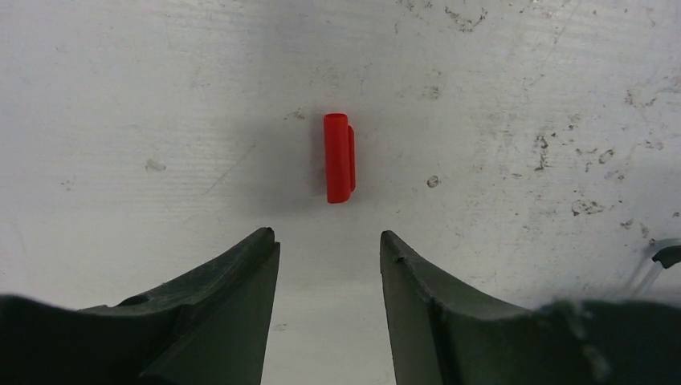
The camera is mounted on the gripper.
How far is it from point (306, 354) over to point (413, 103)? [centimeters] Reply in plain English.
Approximately 17.1 cm.
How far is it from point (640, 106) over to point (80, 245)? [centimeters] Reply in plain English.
Approximately 29.6 cm.
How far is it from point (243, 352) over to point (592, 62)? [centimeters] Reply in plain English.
Approximately 19.6 cm.
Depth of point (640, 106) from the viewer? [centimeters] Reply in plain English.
Around 17.8 cm.
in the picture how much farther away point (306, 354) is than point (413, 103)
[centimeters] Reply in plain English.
Around 6.4 cm deeper.
